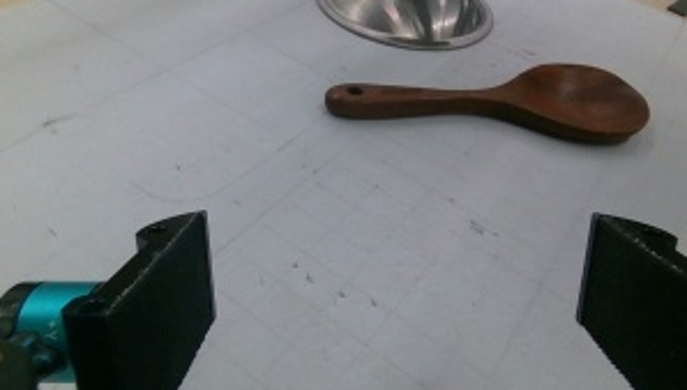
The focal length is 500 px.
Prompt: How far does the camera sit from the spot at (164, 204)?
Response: The camera is 24.1 centimeters from the spot at (164, 204).

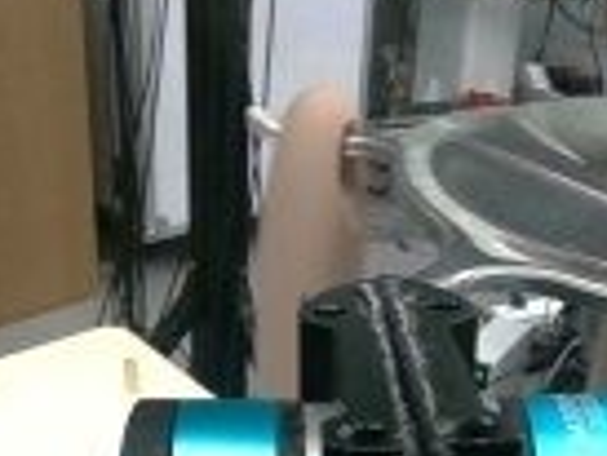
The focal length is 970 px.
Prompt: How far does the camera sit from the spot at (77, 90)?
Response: The camera is 221.2 centimeters from the spot at (77, 90).

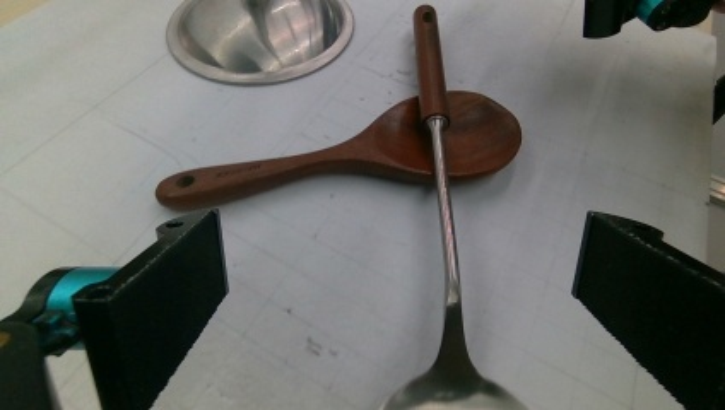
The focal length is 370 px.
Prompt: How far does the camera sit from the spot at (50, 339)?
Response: The camera is 6.4 centimeters from the spot at (50, 339).

